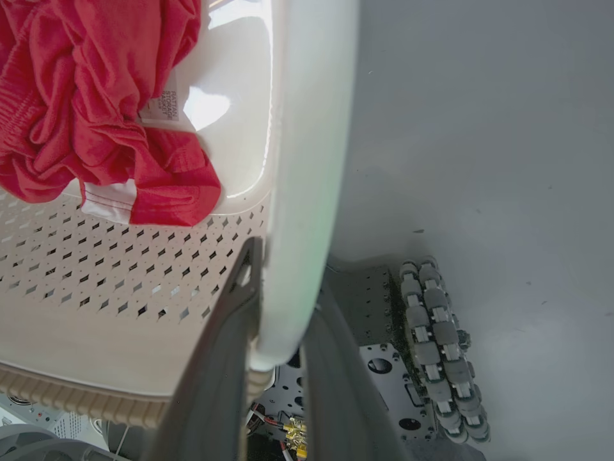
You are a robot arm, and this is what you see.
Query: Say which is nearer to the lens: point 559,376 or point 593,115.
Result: Point 593,115
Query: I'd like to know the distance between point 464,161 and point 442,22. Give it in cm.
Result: ~14.4 centimeters
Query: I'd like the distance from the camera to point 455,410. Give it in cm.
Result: ~29.8 centimeters
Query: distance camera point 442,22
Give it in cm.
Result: ~32.2 centimeters
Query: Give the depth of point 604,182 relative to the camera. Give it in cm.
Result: ~35.6 centimeters
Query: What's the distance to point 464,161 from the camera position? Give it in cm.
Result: ~37.1 centimeters
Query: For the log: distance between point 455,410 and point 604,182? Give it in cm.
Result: ~28.6 centimeters
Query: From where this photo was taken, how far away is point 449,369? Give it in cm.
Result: ~30.6 centimeters
